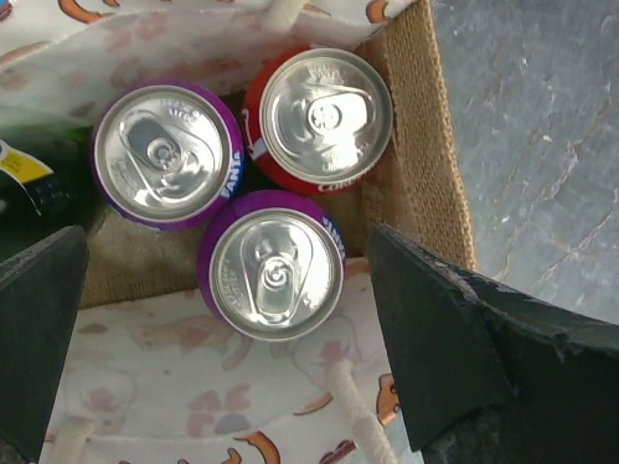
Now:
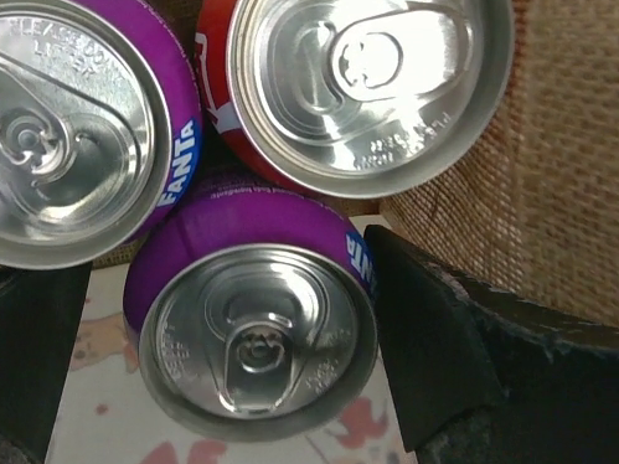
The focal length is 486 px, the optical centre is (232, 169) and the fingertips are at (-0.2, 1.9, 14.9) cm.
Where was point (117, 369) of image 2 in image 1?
[175, 351]
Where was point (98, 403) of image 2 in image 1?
[165, 369]
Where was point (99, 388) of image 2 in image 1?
[165, 362]
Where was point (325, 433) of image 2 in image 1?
[311, 364]
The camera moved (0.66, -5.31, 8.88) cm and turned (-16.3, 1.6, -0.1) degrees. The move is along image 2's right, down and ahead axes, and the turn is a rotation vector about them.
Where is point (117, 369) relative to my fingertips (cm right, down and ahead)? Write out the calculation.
Same point in image 1: (175, 351)
Lens distortion: small
Corrected for the turn = (175, 351) rotated by (16.3, -1.6, 0.1) degrees = (165, 205)
Disparity in y = 205 − 369 = -164 px
Pixels from centre = 205 − 169 = 36 px
Depth = (focal length × move down − pixels from centre × move ahead) / disparity = (486 × (-5.31) − 36 × 8.88) / (-164) = (-2580.66 − 319.68) / (-164) = -2900.34 / (-164) = 17.7 cm
Right of the camera = (x − centre x) × depth / focal length = (117 − 232) × 17.7 / 486 = -4.2 cm
Down from the camera = (y − centre y) × depth / focal length = (369 − 169) × 17.7 / 486 = 7.3 cm
Offset = (right, down, depth) − fingertips = (-4.2, 7.3, 17.7) − (-0.2, 1.9, 14.9) = (-4.0, 5.4, 2.8) cm
Is that point where the fingertips would close? no
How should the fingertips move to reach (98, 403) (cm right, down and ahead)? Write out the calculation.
Same point in image 1: (165, 369)
Lens distortion: small
Corrected for the turn = (165, 369) rotated by (16.3, -1.6, 0.1) degrees = (156, 221)
Disparity in y = 221 − 403 = -182 px
Pixels from centre = 221 − 169 = 52 px
Depth = (focal length × move down − pixels from centre × move ahead) / disparity = (486 × (-5.31) − 52 × 8.88) / (-182) = (-2580.66 − 461.76) / (-182) = -3042.42 / (-182) = 16.7 cm
Right of the camera ≈ -4.6 cm
Down from the camera ≈ 8.2 cm
Offset = (right, down, depth) − fingertips = (-4.6, 8.2, 16.7) − (-0.2, 1.9, 14.9) = (-4.4, 6.3, 1.8) cm
Is that point where the fingertips would close? no
